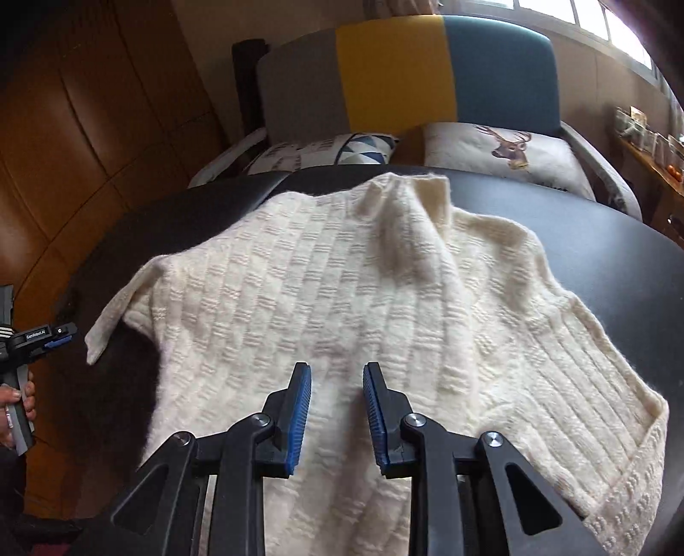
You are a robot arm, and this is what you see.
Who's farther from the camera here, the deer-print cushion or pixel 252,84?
Pixel 252,84

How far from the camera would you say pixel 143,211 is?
61.9 centimeters

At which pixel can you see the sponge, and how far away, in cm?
Sponge not visible

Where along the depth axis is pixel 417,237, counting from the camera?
17.6 centimeters

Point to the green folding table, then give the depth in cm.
Not found

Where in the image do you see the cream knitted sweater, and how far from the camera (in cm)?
367,299, 16.7 centimeters

